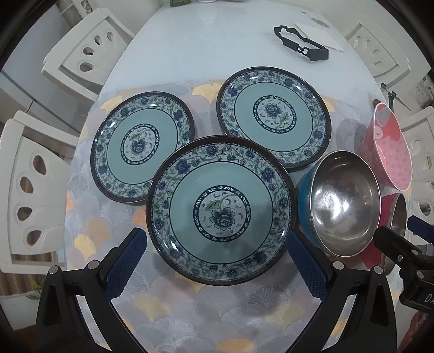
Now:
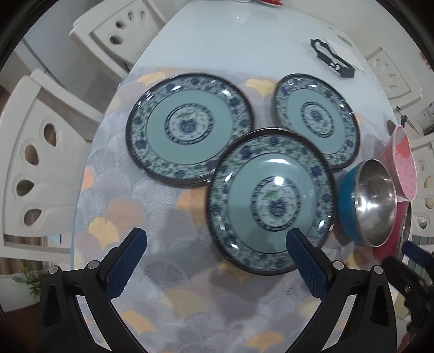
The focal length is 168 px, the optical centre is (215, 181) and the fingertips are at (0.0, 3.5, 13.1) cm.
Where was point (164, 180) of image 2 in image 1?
[120, 199]
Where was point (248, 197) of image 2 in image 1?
[190, 210]
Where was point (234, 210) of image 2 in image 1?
[177, 224]
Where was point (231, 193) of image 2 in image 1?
[171, 208]
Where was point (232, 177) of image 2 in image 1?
[171, 192]
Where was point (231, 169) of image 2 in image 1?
[169, 185]
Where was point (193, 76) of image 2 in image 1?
[142, 97]
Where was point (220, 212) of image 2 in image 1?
[164, 226]
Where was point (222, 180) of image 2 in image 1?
[161, 197]
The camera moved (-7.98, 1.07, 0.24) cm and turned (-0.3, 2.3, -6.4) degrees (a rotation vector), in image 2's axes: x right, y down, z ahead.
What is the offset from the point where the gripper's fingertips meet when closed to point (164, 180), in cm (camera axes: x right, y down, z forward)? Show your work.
Same point in image 1: (120, 199)
Lens distortion: too large to triangulate
Depth ≈ 19.5 cm
Right of the camera ≈ -6.2 cm
Down from the camera ≈ -0.2 cm
From the fingertips = (right, down, depth) - fingertips = (-6.2, -0.2, 19.5) - (0.0, 3.5, 13.1) = (-6.2, -3.7, 6.4) cm
Would the fingertips close on that exact spot? no
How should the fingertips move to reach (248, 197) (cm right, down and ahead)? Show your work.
Same point in image 1: (190, 210)
Lens distortion: small
With the camera's turn undone = (190, 210) rotated by (0.3, -2.3, 6.4) degrees = (180, 206)
Disparity in x = 180 - 248 = -68 px
Pixels from centre = 180 - 215 = -35 px
Depth = (focal length * move right - pixels from centre * move ahead) / disparity = (168 * (-7.98) - (-35) * 0.24) / (-68) = (-1340.64 - (-8.4)) / (-68) = -1332.24 / (-68) = 19.6 cm
Right of the camera = (x - centre x) * depth / focal length = (248 - 215) * 19.6 / 168 = 3.9 cm
Down from the camera = (y - centre y) * depth / focal length = (197 - 181) * 19.6 / 168 = 1.9 cm
From the fingertips = (right, down, depth) - fingertips = (3.9, 1.9, 19.6) - (0.0, 3.5, 13.1) = (3.9, -1.6, 6.5) cm
Would the fingertips close on that exact spot? no
